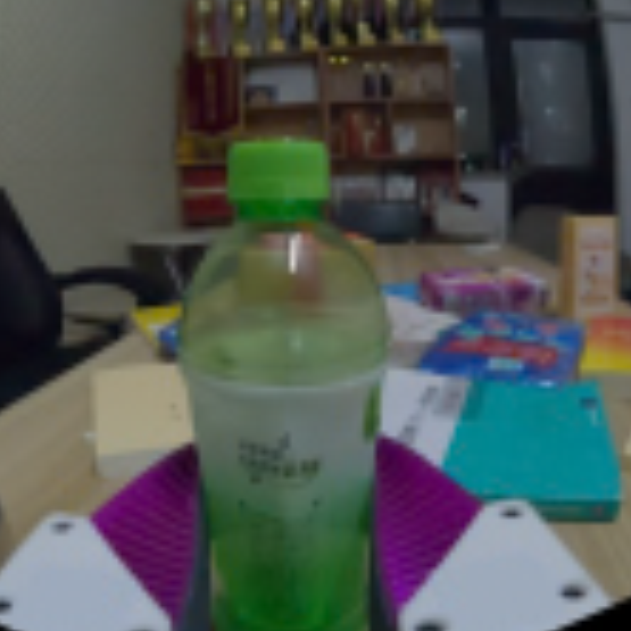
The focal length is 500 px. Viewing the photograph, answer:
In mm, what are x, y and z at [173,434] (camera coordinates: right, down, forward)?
(-108, 95, 367)

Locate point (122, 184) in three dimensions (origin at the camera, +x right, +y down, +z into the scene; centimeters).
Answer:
(-104.6, -68.9, 247.9)

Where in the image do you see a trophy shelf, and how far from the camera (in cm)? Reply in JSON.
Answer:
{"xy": [360, 25], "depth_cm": 280.7}

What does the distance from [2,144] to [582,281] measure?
1.917 metres

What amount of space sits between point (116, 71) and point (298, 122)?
4.166ft

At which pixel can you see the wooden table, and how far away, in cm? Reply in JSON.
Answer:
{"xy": [48, 440], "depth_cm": 37.0}

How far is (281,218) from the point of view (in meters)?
0.104

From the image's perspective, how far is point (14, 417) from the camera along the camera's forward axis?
39.7 centimetres

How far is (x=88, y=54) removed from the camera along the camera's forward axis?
198.1cm

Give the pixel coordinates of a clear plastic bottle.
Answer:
(287, 383)

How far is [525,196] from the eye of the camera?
3.172 m

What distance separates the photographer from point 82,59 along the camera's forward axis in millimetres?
1949

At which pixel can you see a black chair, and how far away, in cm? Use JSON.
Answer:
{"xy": [2, 287], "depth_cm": 126.0}

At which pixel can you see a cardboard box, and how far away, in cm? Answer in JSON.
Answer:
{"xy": [576, 258], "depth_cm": 64.0}

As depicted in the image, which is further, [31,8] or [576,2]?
[576,2]

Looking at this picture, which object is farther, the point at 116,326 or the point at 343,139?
the point at 343,139

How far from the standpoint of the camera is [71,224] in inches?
81.53

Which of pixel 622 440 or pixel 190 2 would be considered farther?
pixel 190 2

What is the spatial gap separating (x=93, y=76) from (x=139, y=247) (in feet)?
3.252

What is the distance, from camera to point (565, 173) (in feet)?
10.112

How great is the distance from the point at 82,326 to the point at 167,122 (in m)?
1.706

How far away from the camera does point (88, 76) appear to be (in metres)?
2.016

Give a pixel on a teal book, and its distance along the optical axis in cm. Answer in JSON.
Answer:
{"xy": [537, 446], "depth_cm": 32.5}
